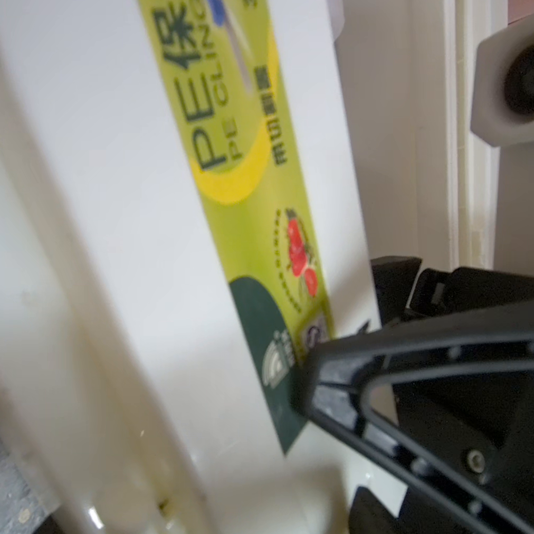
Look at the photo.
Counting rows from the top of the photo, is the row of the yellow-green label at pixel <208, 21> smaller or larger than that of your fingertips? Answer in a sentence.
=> The row number is smaller for the yellow-green label at pixel <208, 21>.
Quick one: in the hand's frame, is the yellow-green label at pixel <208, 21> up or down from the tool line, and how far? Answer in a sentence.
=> The gripper's vertical error to the yellow-green label at pixel <208, 21>, expressed in its own frame, is 4.0 in up.
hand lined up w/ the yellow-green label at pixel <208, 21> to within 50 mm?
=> No.
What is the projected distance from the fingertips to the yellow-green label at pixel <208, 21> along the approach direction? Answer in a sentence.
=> The remaining forward travel before the fingers are even with the yellow-green label at pixel <208, 21> is 0.5 in.
